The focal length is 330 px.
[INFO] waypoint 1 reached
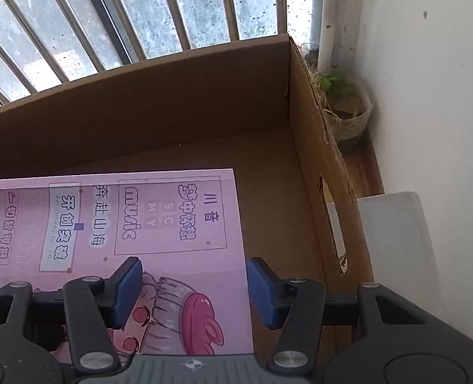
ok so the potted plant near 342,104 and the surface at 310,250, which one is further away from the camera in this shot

potted plant near 342,104

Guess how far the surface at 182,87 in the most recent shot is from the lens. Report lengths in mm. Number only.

271

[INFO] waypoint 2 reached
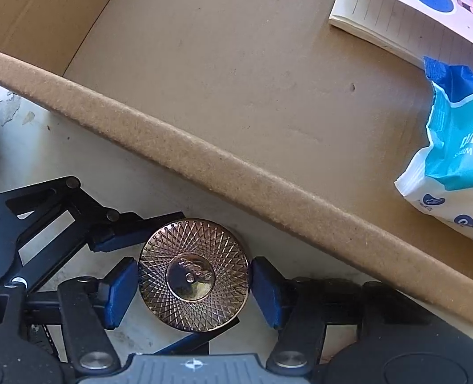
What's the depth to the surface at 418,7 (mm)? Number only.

152

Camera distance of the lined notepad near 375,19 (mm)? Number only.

188

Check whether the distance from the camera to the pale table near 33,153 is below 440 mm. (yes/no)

Yes.

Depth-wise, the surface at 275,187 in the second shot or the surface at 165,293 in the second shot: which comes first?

surface at 275,187 in the second shot

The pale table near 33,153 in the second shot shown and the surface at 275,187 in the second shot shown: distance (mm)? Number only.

215

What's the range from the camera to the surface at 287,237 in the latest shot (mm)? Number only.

195

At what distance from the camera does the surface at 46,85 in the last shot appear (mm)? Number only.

94

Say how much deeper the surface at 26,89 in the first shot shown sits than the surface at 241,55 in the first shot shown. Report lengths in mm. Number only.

510

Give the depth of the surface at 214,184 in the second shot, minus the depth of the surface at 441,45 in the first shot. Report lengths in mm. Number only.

-334

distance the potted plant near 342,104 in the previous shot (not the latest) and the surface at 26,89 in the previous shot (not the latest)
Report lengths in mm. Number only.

861

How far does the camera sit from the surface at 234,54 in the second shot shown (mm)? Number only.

204

